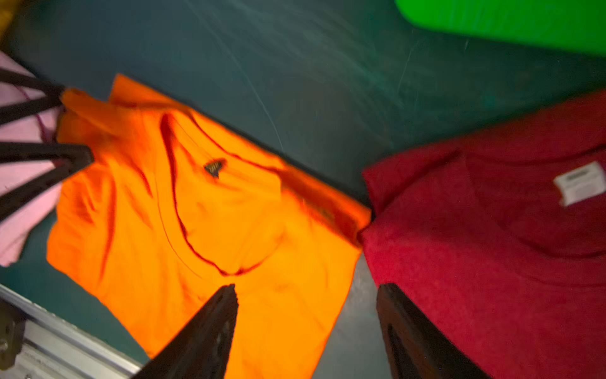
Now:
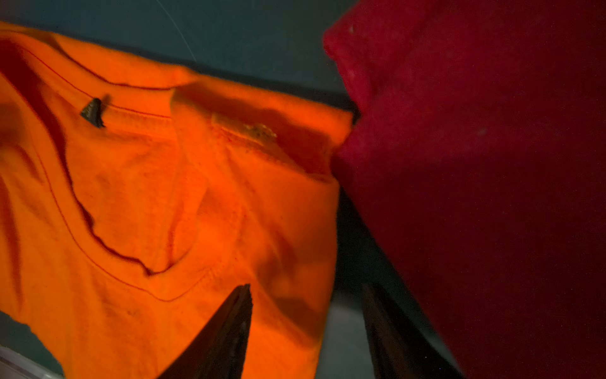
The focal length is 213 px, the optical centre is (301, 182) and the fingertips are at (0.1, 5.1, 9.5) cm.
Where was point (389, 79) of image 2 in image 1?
[391, 202]
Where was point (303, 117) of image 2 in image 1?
[346, 207]
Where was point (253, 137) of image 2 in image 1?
[324, 216]
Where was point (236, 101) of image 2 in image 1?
[311, 189]
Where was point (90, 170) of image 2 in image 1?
[193, 198]
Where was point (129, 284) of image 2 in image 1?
[204, 279]
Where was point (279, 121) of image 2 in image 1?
[333, 206]
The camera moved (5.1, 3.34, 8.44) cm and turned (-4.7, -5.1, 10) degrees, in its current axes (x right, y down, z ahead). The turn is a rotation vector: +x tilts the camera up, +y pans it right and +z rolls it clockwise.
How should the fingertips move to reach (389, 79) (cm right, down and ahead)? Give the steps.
Same point in image 1: (391, 202)
Lens distortion: small, but non-square pixels can throw off triangulation
Depth ≈ 8.2 cm
Right of the camera ≈ 3.4 cm
Down from the camera ≈ -3.7 cm
From the fingertips = (right, down, depth) - fingertips = (3.4, -3.7, 8.2) - (0.1, 5.1, 9.5) = (3.3, -8.8, -1.3) cm
Between the fingers? no
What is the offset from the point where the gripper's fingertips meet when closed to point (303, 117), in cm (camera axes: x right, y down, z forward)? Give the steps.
Same point in image 1: (346, 207)
Lens distortion: small, but non-square pixels can throw off triangulation
Depth ≈ 9.4 cm
Right of the camera ≈ 0.1 cm
Down from the camera ≈ -2.7 cm
From the fingertips = (right, down, depth) - fingertips = (0.1, -2.7, 9.4) - (0.1, 5.1, 9.5) = (0.0, -7.8, -0.1) cm
Between the fingers? no
